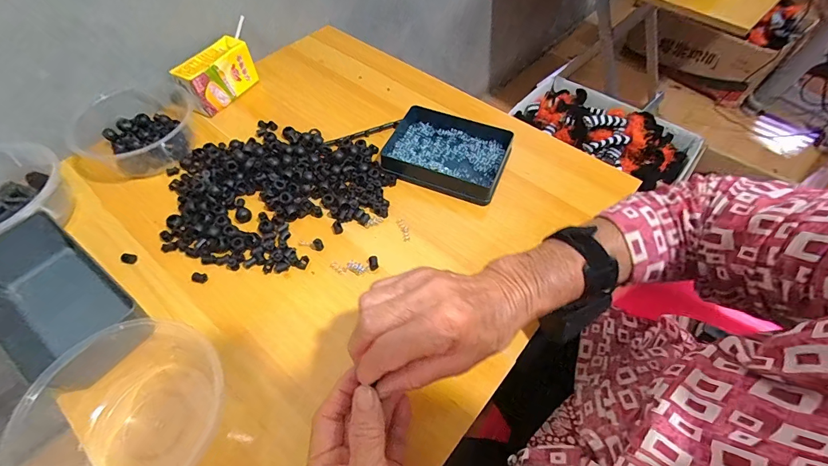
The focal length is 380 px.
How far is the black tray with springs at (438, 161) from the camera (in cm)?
48.8
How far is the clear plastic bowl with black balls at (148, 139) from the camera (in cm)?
49.4
